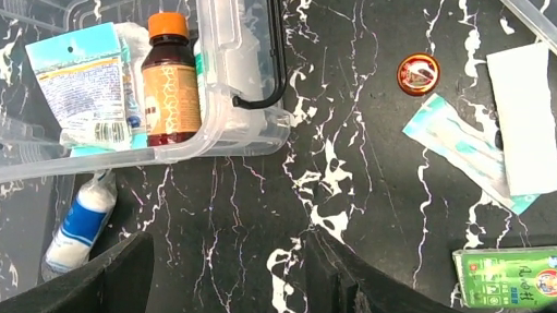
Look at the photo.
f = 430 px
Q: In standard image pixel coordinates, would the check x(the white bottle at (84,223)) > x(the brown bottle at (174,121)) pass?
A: no
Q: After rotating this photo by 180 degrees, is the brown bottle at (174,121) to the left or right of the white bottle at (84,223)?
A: left
